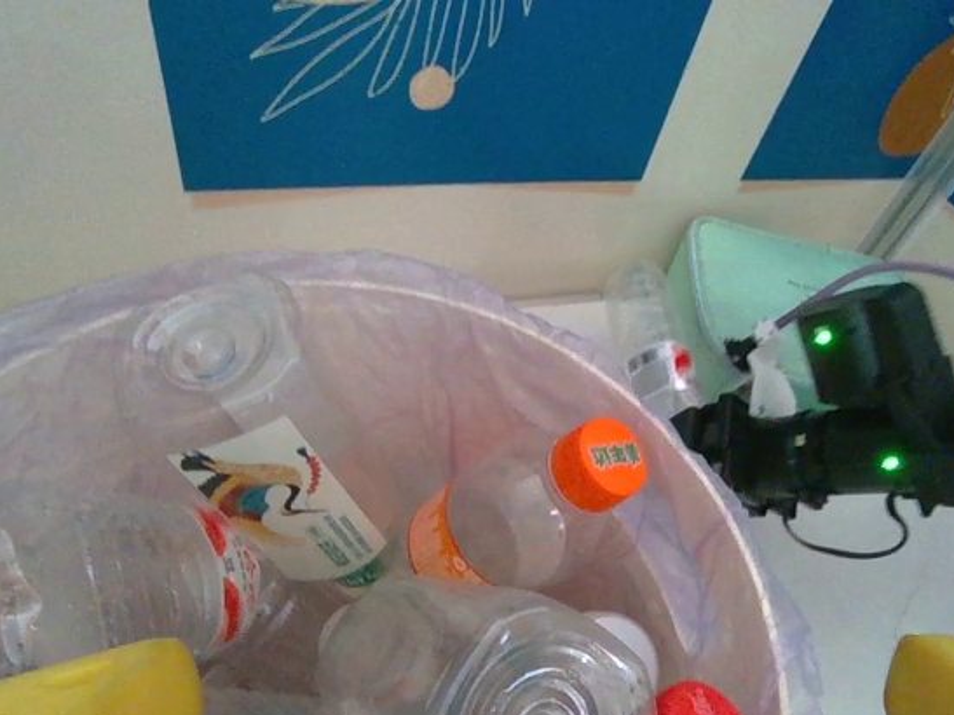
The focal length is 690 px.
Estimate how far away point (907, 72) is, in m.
0.692
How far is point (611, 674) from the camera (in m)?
0.183
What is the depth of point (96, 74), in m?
0.442
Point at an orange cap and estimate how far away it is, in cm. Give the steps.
Location: (600, 469)
Edges: (559, 489), (637, 441)
Size in pixels = √((637 - 559)² + (489 - 441)²) = 92 px
True size ≈ 3.2 cm
Distance from the camera = focal length × true size / size in pixels = 690 × 3.2 / 92 = 24.0 cm
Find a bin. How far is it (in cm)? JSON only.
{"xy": [433, 367], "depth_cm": 28.9}
